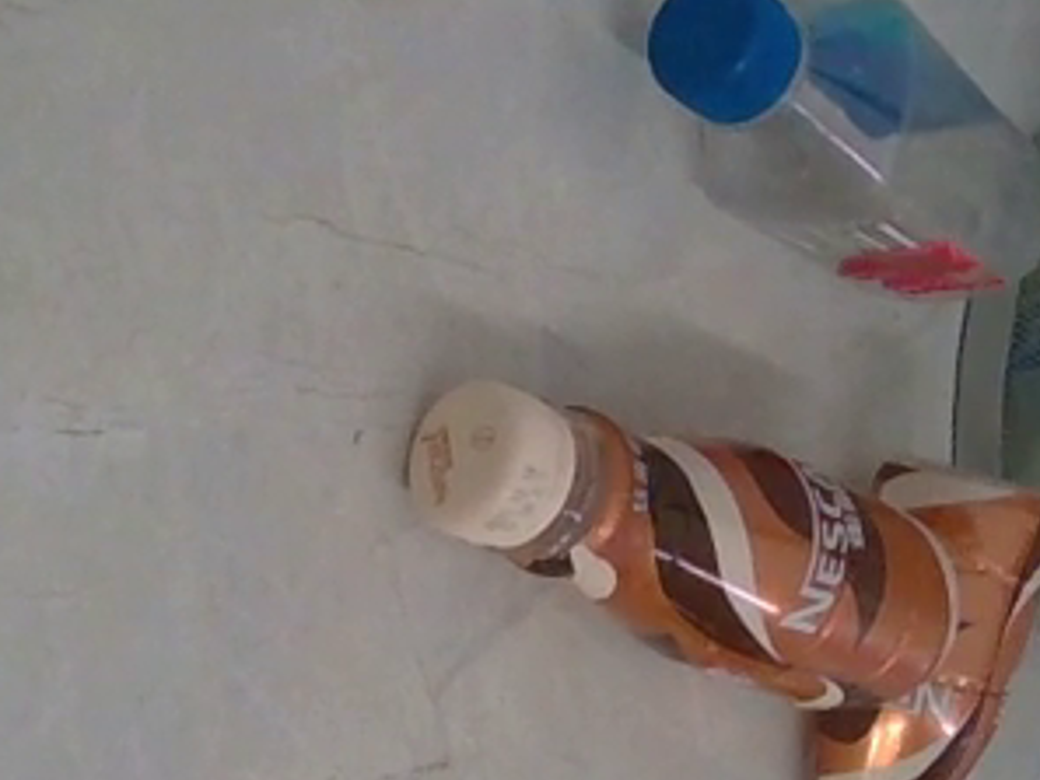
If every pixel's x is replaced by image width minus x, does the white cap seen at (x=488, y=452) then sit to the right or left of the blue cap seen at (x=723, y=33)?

Right

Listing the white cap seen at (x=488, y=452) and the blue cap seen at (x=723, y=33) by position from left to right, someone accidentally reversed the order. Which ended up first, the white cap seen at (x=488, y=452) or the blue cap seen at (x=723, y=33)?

The blue cap

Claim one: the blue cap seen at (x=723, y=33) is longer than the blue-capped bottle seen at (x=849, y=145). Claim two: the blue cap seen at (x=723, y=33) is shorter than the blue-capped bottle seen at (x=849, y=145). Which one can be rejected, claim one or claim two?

Claim one

